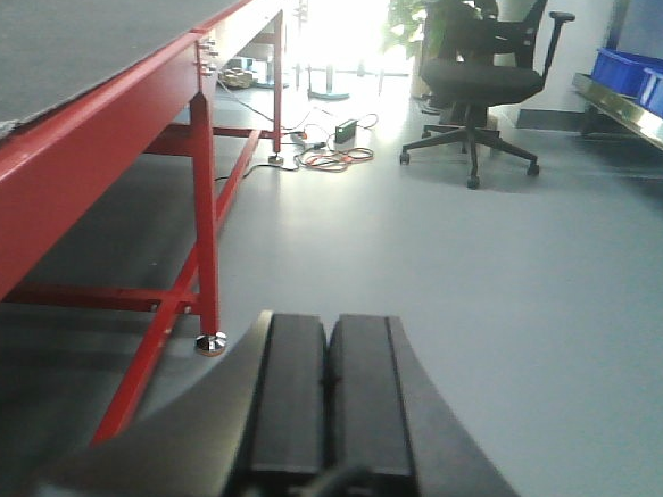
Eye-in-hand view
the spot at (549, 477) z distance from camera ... 47.6 inches.
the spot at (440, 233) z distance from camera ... 80.8 inches.
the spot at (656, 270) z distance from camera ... 74.6 inches.
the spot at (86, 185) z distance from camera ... 21.7 inches.
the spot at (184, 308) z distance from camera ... 57.0 inches.
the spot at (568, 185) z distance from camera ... 100.6 inches.
